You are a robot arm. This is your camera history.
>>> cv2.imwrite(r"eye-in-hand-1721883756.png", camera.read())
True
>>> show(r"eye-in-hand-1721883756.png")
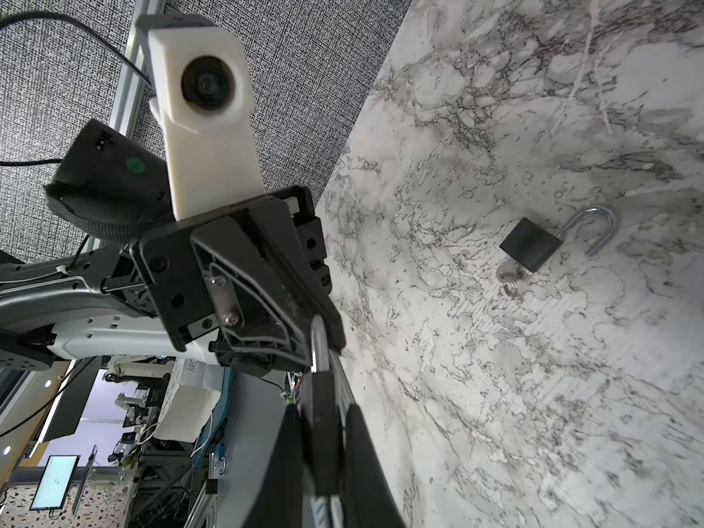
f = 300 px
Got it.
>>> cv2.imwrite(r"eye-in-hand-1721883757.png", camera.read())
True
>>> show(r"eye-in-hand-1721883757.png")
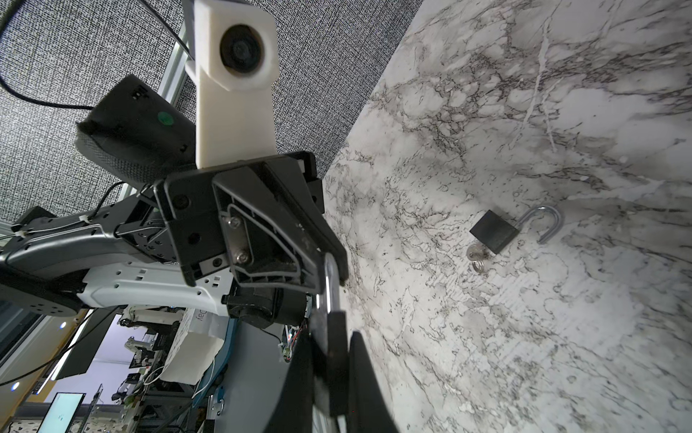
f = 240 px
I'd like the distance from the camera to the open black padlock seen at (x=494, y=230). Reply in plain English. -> Seen from the camera, the open black padlock seen at (x=494, y=230) lies at a depth of 0.228 m.
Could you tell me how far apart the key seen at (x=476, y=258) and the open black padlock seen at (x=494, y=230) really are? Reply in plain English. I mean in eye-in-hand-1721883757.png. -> From the key seen at (x=476, y=258) to the open black padlock seen at (x=494, y=230) it is 0.030 m.
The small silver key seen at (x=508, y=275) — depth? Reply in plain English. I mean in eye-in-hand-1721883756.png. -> The range from the camera to the small silver key seen at (x=508, y=275) is 0.242 m.
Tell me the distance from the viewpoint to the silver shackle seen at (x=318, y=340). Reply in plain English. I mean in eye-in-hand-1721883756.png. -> The distance between the camera and the silver shackle seen at (x=318, y=340) comes out to 0.096 m.
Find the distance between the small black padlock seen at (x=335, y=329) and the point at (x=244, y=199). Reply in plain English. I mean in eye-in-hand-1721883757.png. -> Taking depth into account, the small black padlock seen at (x=335, y=329) and the point at (x=244, y=199) are 0.070 m apart.
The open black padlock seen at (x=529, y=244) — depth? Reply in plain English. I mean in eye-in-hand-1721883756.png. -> The estimated depth of the open black padlock seen at (x=529, y=244) from the camera is 0.232 m.
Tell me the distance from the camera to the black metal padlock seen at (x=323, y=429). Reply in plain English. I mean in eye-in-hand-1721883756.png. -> Along the camera's viewing axis, the black metal padlock seen at (x=323, y=429) is 0.079 m out.
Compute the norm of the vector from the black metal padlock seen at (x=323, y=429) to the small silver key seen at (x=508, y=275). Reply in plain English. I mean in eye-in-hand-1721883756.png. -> The segment joining the black metal padlock seen at (x=323, y=429) and the small silver key seen at (x=508, y=275) has a length of 0.211 m.
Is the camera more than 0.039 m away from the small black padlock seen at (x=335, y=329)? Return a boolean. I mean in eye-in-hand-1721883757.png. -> True
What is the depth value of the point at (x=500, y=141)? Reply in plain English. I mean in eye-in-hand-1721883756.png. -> The depth at the point at (x=500, y=141) is 0.292 m.
